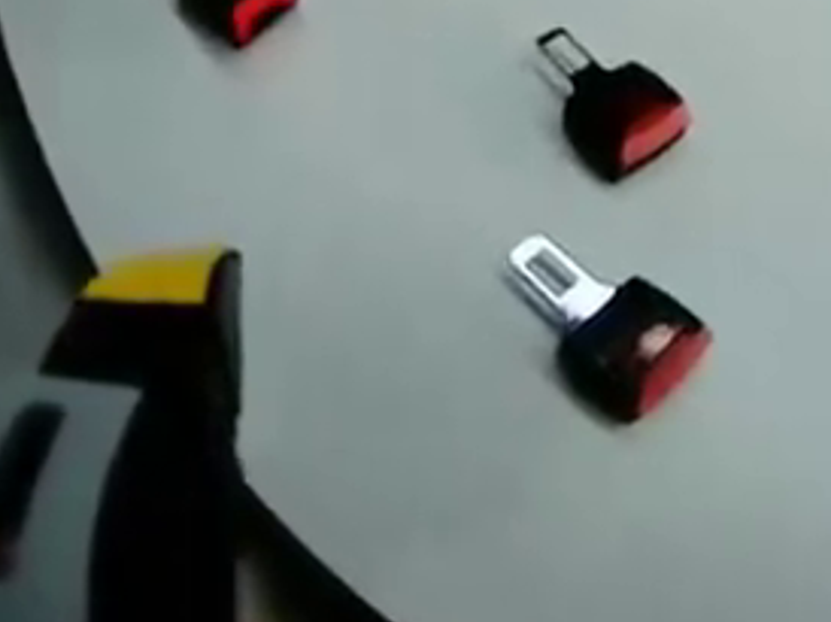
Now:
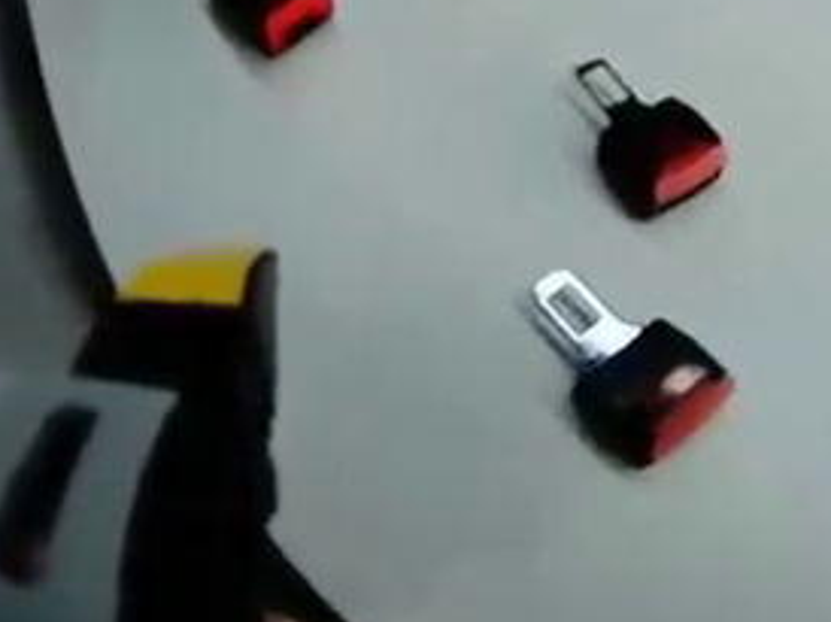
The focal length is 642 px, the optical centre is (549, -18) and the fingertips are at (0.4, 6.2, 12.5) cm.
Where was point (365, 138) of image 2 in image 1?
[335, 120]
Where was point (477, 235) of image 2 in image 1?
[448, 208]
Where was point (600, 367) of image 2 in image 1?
[580, 327]
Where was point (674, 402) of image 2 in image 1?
[654, 357]
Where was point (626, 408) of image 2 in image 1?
[609, 365]
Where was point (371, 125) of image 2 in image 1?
[340, 108]
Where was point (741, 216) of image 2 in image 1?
[706, 174]
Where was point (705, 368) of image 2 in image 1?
[682, 323]
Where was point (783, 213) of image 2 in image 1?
[746, 169]
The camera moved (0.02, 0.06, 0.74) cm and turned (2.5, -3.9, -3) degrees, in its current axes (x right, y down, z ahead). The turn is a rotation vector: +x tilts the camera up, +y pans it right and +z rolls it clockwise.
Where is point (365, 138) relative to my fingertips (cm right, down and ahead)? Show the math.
Match in image 1: (335, 120)
Lens distortion: small
Corrected for the turn = (335, 120) rotated by (-2.5, 3.9, 3) degrees = (373, 136)
Shift in x = 373 − 365 = 8 px, too small to triangulate
Depth ≈ 29.6 cm
Right of the camera ≈ -8.9 cm
Down from the camera ≈ 7.6 cm
Offset = (right, down, depth) − fingertips = (-8.9, 7.6, 29.6) − (0.4, 6.2, 12.5) = (-9.3, 1.4, 17.1) cm
Between the fingers? no
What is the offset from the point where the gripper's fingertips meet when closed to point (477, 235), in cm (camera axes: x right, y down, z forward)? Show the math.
Match in image 1: (448, 208)
Lens distortion: small
Corrected for the turn = (448, 208) rotated by (-2.5, 3.9, 3) degrees = (479, 233)
Shift in x = 479 − 477 = 2 px, too small to triangulate
Depth ≈ 26.8 cm
Right of the camera ≈ -3.2 cm
Down from the camera ≈ 11.2 cm
Offset = (right, down, depth) − fingertips = (-3.2, 11.2, 26.8) − (0.4, 6.2, 12.5) = (-3.6, 5.0, 14.3) cm
Between the fingers? no
